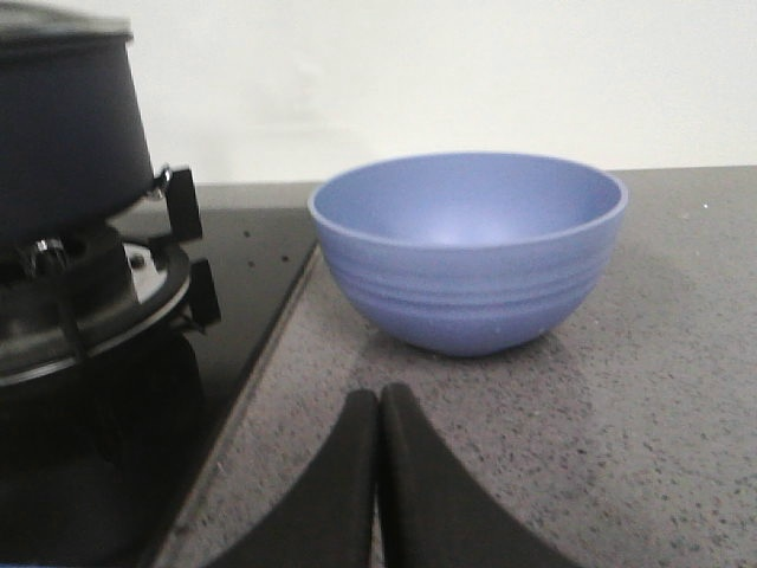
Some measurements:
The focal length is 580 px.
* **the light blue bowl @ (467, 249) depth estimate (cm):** 21.5
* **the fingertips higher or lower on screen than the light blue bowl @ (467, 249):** lower
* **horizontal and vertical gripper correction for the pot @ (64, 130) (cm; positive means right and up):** -14.4, 3.7
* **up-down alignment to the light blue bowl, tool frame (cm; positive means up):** 0.3
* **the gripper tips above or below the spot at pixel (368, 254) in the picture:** below
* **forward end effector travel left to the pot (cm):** 17.7
